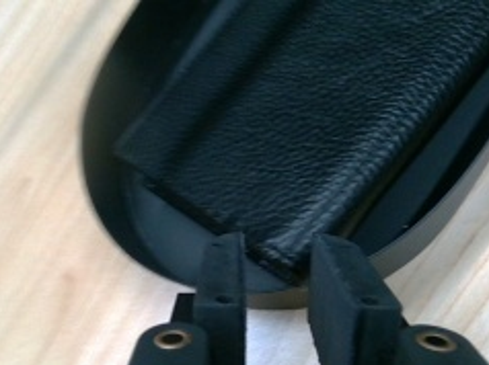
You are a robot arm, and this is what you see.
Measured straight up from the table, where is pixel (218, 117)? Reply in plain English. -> Measured up from the table, pixel (218, 117) is at 1.0 in.
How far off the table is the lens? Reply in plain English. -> The lens's height over the table is 6.1 in.
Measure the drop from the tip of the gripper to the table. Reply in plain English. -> The fingertips are 1.9 in off the table.
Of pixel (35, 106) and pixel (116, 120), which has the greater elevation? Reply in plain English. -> Of pixel (35, 106) and pixel (116, 120), pixel (116, 120) is higher.
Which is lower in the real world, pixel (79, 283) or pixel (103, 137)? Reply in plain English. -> The one that's lower is pixel (79, 283).
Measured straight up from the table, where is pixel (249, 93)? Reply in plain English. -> Relative to the table, the height of pixel (249, 93) is 1.0 in.
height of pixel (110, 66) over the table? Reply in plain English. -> Relative to the table, the height of pixel (110, 66) is 1.2 in.
